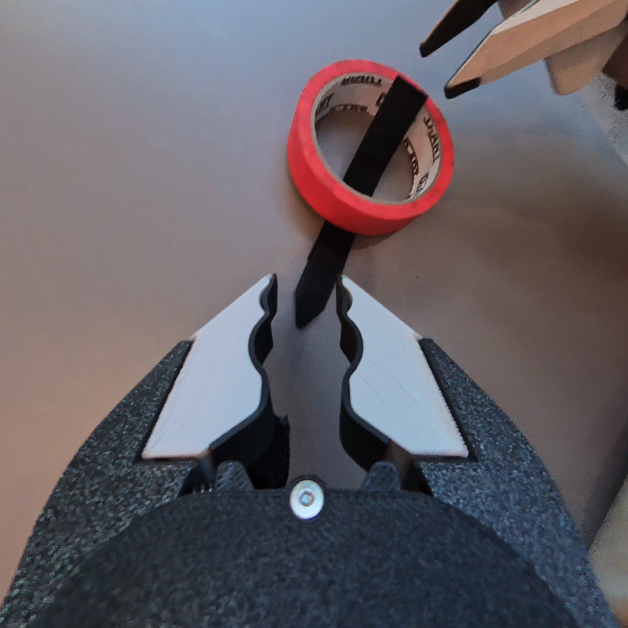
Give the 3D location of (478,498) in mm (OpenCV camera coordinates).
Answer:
(31, 34, 57)

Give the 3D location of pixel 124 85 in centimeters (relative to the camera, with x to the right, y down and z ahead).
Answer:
(-10.3, -12.5, 15.6)

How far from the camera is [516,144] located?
0.750 ft

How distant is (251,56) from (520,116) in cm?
20.8

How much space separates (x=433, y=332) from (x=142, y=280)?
174 millimetres

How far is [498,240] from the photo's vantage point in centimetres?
21.6

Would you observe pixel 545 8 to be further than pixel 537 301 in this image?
No

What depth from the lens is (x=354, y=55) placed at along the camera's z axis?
196 millimetres

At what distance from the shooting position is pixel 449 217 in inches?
8.12

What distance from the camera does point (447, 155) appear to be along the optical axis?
0.568 feet

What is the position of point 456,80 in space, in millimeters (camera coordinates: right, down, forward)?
(71, -118, 146)

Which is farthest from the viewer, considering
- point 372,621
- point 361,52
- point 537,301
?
point 537,301

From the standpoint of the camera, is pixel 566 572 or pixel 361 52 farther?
pixel 361 52

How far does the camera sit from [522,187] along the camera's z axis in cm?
22.6

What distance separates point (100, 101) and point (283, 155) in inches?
3.90

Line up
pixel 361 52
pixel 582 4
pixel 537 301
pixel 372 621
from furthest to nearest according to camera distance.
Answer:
pixel 537 301
pixel 361 52
pixel 582 4
pixel 372 621

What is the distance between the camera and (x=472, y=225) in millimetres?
211

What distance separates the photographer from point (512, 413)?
206 millimetres

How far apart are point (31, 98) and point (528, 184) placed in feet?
1.042

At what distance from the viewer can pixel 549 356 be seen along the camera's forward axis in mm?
219

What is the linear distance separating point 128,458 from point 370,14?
289 millimetres

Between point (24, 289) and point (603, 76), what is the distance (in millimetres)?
3310

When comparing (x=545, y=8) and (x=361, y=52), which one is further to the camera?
(x=361, y=52)
